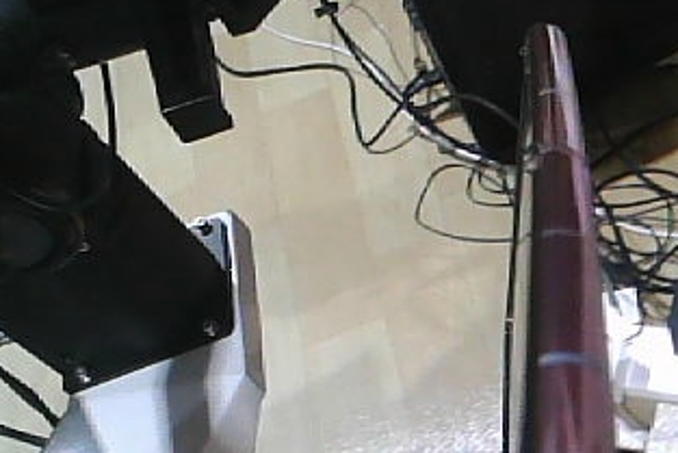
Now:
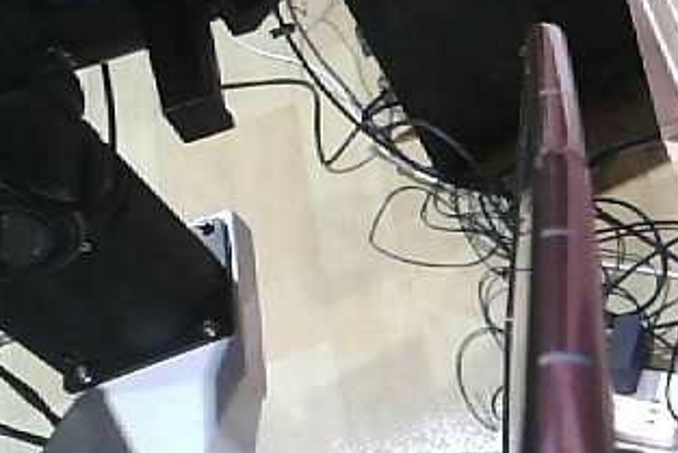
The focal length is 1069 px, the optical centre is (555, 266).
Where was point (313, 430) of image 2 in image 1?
[370, 404]
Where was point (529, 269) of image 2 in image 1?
moved
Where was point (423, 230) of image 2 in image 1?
[469, 206]
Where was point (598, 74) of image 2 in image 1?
[641, 47]
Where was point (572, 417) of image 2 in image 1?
moved
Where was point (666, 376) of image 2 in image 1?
out of view
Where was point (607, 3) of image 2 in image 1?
out of view
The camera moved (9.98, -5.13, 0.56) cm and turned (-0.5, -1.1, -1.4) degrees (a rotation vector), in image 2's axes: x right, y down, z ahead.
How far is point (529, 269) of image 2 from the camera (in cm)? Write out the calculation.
In image 1: it moved, so can't triangulate
Estimated depth ≈ 12.4 cm
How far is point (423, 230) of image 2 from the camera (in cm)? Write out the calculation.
In image 1: (469, 206)
Lens distortion: small
With the camera's turn undone = (469, 206) rotated by (0.5, 1.1, 1.4) degrees = (491, 195)
Parallax in x = 491 - 423 = 68 px
Pixels from centre = 491 - 555 = -64 px
Depth = (focal length * move right - pixels from centre * move ahead) / parallax = (1069 * 9.98 - (-64) * 0.56) / 68 = (10668.62 - (-35.84)) / 68 = 10704.46 / 68 = 157.4 cm
